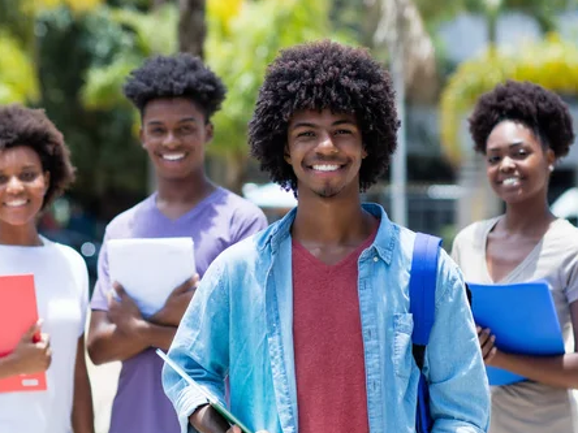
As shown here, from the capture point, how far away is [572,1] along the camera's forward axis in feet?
146

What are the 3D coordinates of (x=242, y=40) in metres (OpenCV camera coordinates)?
(-0.71, -2.69, 32.75)

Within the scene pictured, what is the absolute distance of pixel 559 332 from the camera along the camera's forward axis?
23.0ft

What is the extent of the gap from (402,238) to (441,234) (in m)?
43.7

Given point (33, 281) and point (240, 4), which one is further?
point (240, 4)

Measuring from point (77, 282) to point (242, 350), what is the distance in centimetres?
256

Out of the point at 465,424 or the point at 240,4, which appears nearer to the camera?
the point at 465,424

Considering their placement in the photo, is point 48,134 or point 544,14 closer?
point 48,134

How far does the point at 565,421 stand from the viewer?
24.3ft

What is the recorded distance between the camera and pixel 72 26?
164 ft

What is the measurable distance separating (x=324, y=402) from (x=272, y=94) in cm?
86

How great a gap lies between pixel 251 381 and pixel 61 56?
148ft

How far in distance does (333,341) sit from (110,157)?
4411cm

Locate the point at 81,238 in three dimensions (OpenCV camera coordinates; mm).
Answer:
(-4650, 496, 47925)

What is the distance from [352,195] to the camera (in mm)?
5615

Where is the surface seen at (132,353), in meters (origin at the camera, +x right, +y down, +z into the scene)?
(-0.54, 0.47, 7.40)

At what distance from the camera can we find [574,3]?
47005 mm

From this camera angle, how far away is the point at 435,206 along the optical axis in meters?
49.5

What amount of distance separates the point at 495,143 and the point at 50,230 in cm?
3613

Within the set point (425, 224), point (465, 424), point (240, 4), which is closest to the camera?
point (465, 424)

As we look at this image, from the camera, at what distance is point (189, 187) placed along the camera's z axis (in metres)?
8.04

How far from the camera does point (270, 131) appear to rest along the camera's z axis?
18.7 feet

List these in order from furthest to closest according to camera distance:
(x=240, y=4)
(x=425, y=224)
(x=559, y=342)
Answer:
(x=425, y=224)
(x=240, y=4)
(x=559, y=342)
